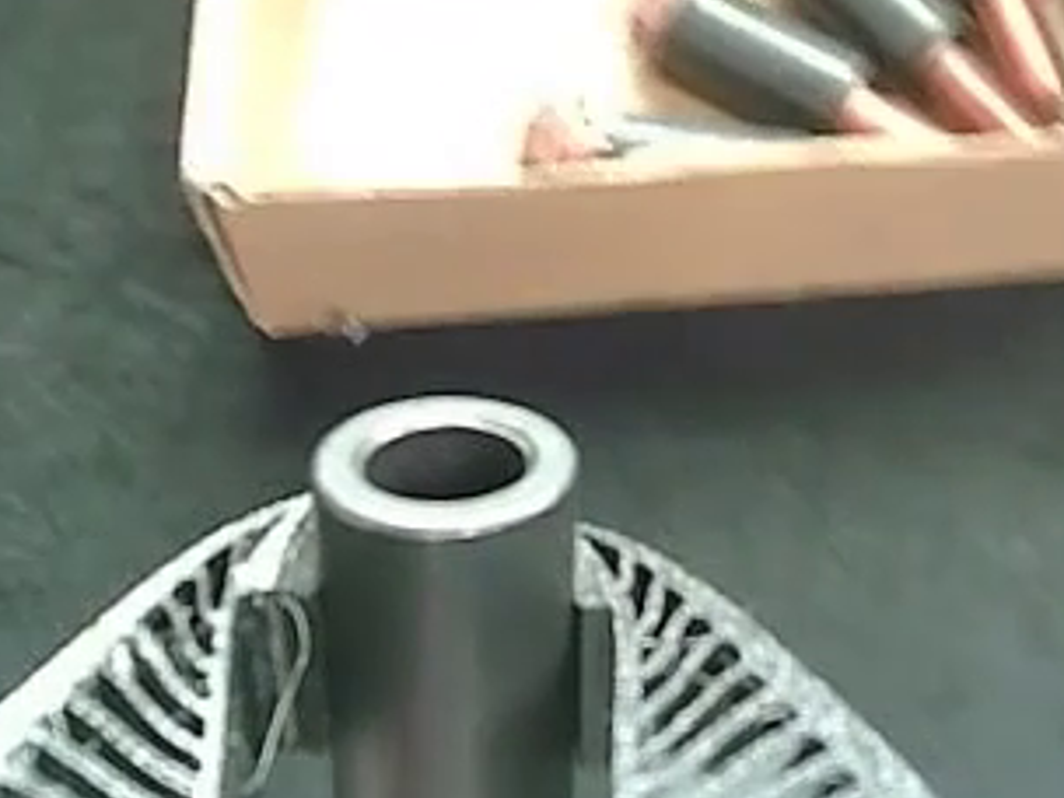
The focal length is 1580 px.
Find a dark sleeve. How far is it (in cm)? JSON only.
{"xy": [446, 677], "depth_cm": 11.5}
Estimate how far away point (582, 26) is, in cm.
31.1
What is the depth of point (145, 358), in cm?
29.2
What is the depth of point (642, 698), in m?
0.108
